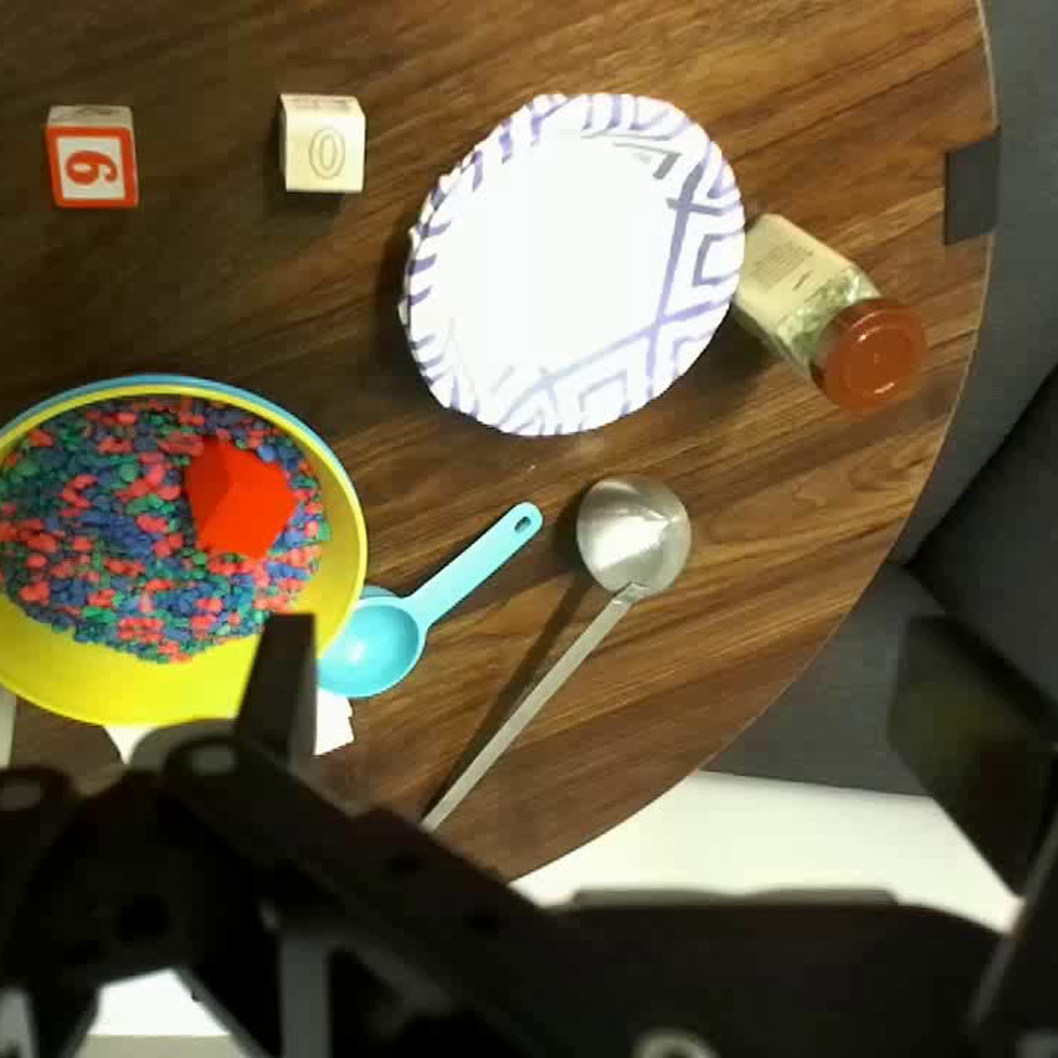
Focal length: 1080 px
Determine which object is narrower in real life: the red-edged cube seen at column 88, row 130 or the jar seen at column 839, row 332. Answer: The red-edged cube.
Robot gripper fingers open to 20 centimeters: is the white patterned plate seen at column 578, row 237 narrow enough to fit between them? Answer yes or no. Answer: Yes.
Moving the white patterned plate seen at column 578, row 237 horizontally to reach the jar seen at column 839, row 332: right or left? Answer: Right.
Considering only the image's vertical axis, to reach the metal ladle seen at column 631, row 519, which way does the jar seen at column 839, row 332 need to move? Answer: Down.
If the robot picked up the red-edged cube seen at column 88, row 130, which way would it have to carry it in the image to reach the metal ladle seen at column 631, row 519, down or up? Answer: Down.
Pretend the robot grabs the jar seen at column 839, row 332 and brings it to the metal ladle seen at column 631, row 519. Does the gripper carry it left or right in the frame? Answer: Left.
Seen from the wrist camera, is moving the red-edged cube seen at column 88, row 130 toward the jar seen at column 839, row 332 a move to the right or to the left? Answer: Right.
